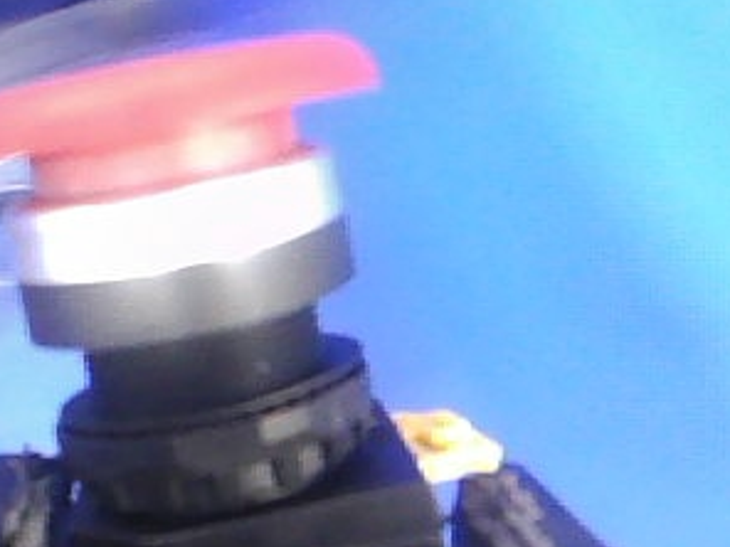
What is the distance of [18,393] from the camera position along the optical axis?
12.14 inches

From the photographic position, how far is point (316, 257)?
10.1 cm

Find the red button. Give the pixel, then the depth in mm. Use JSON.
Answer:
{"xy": [166, 131], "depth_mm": 94}

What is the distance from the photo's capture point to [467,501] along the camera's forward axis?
0.103 m

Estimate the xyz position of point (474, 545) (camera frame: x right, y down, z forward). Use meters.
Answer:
(0.009, 0.022, 0.100)

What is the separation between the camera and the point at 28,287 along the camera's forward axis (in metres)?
0.099

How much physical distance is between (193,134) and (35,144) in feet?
0.041

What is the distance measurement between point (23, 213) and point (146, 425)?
0.80 inches

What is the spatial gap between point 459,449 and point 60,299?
0.042 m

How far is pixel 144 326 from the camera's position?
3.74 inches

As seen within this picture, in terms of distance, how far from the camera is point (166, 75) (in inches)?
3.67

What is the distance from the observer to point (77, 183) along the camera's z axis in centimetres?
9.6

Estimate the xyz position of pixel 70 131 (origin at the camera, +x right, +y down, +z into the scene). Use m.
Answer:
(-0.023, -0.011, 0.093)

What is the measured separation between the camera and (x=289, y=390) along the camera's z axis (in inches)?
3.96
